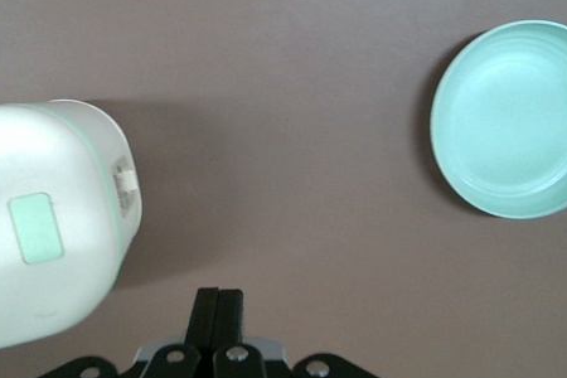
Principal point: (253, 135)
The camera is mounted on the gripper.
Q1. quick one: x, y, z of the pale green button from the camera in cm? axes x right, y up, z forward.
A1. (-13.7, -6.8, 30.8)

